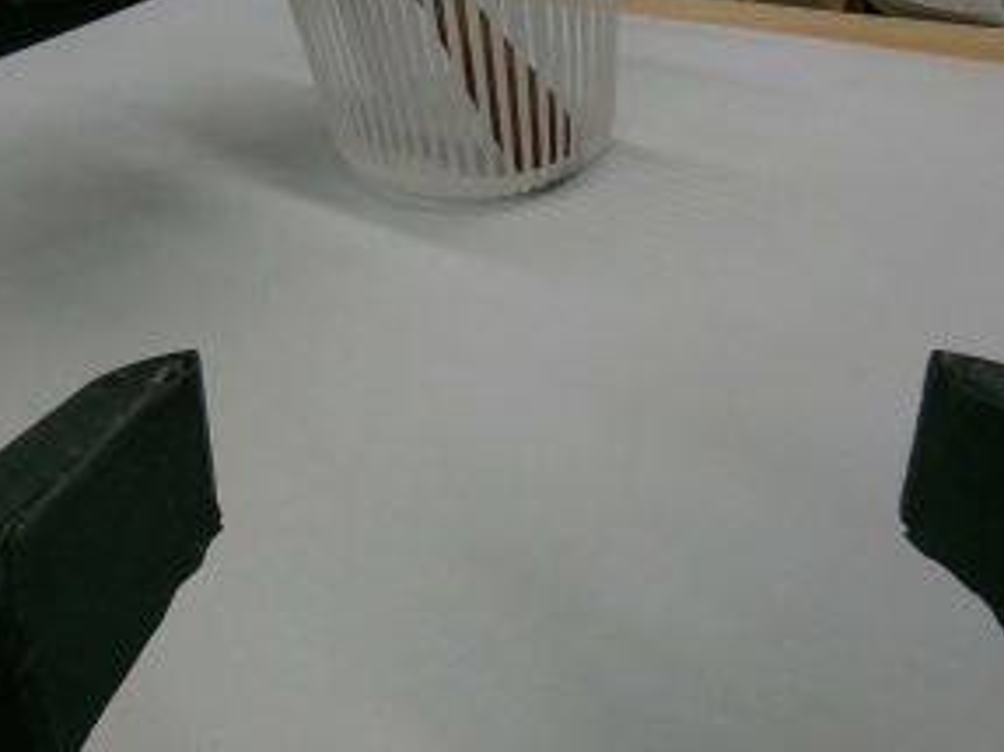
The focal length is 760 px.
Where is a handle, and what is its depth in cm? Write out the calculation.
Position in the image: (491, 78)
Endpoints: (469, 94), (524, 64)
Apparent span = sqrt((524 - 469)**2 + (94 - 64)**2) = 63 px
True span ~ 2.2 cm
Distance = focal length * true span / apparent span = 760 * 2.2 / 63 = 26.5 cm
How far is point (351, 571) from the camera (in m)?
0.18
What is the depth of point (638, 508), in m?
0.19
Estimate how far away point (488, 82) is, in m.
0.27
